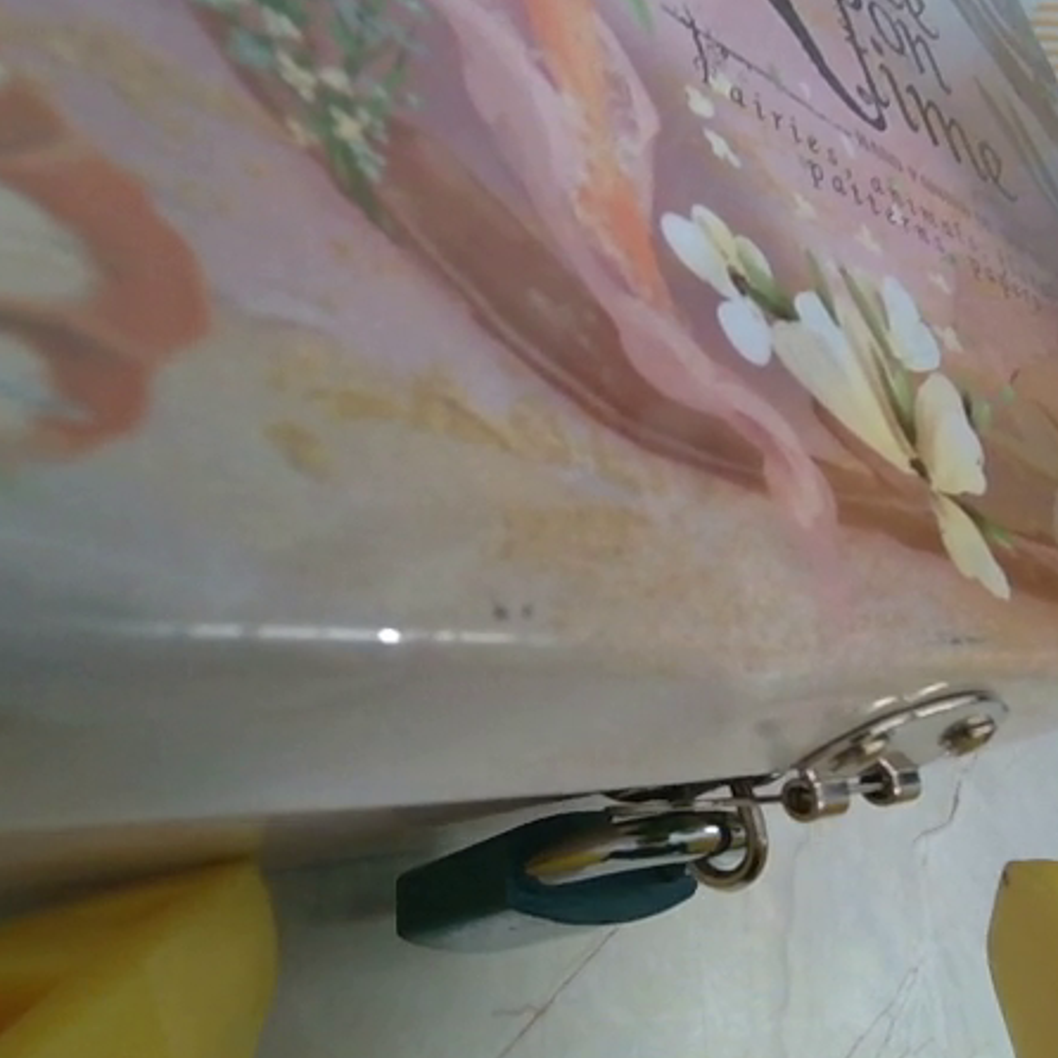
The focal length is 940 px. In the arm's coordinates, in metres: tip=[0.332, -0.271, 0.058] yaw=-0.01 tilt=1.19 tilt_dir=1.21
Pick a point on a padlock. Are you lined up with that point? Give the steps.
Padlock: pixel (556, 881)
Going straight down, the gripper lands at: (556, 935)
Error right in the picture: about -0.003 m
Error up in the picture: about 0.005 m
Picture right, in the arm's axes = (cos(yaw), sin(yaw)) = (cos(-0.01), sin(-0.01)) = (1.000, -0.010)
Picture up, in the arm's axes = (-sin(yaw), cos(yaw)) = (0.010, 1.000)
Move = error right * picture right + error up * picture up = -0.003 * (1.000, -0.010) + 0.005 * (0.010, 1.000) = (-0.003, 0.005) m
Goal = tip + move = (0.332, -0.271) + (-0.003, 0.005) = (0.329, -0.266) m
Length of the move = sqrt((-0.003)^2 + 0.005^2) = 0.006 m
Lined up (within 0.02 m)? 0.006 < 0.02, so yes
